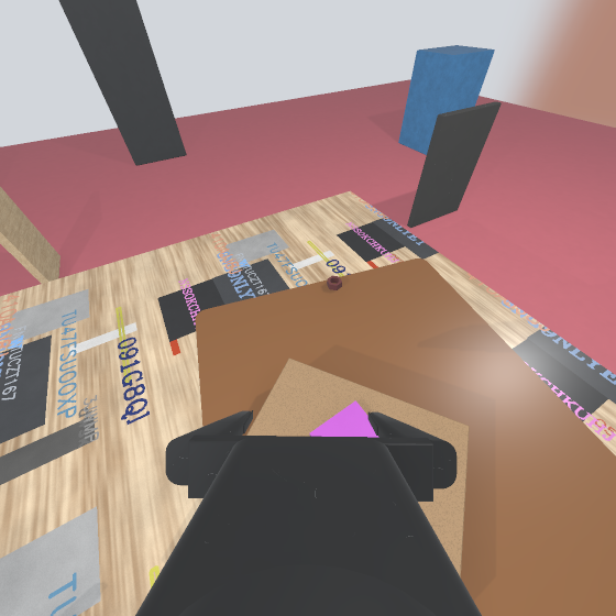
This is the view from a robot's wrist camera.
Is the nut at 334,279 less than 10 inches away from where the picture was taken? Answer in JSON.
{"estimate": false}

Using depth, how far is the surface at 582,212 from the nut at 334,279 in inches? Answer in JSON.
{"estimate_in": 95.9}

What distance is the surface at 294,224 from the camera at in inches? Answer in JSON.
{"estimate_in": 20.2}

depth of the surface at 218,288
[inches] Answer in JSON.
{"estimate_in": 16.0}

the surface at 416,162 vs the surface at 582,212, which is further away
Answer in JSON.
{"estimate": "surface at 416,162"}

